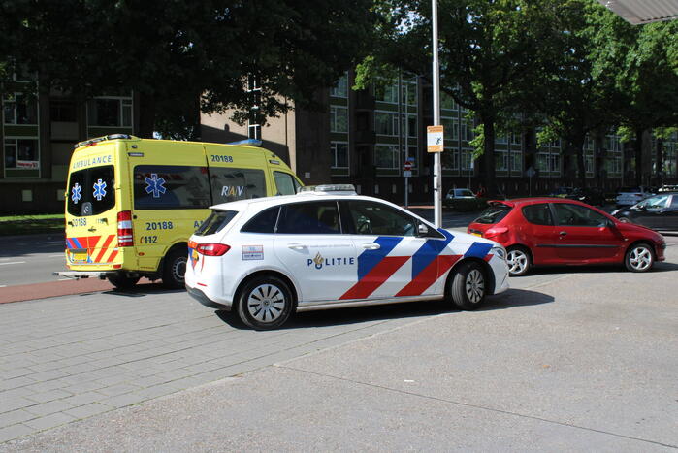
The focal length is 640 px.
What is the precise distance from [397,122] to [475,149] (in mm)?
9727

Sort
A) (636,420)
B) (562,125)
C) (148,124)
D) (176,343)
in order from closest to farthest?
(636,420), (176,343), (148,124), (562,125)

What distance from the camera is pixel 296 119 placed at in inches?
1774

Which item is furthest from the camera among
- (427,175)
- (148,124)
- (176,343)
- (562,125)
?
(427,175)

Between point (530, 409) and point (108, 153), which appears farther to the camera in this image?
point (108, 153)

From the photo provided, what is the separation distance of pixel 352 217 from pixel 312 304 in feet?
3.83

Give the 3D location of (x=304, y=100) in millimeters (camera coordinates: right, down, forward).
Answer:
(-1437, -5188, 26344)

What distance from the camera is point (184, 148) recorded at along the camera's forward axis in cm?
1085

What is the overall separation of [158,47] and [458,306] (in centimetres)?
1771

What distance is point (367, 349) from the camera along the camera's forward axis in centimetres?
632

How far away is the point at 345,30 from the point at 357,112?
29090 mm

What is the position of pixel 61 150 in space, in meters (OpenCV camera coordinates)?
(-18.33, -5.00, 42.31)

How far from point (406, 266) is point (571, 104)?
38.9m

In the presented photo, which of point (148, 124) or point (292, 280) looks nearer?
point (292, 280)

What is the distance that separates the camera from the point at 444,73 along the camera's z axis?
36.3 m

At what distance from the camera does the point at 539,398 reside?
4.83 meters

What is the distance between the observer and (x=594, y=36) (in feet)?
113

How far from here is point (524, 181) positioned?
244 feet

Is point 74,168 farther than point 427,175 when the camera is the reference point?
No

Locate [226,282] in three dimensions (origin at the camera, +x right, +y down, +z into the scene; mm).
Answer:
(-1271, 635, 7230)

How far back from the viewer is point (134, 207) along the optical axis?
33.0 ft

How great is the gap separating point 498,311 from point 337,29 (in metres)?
20.1

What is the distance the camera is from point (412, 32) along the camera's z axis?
34.1m
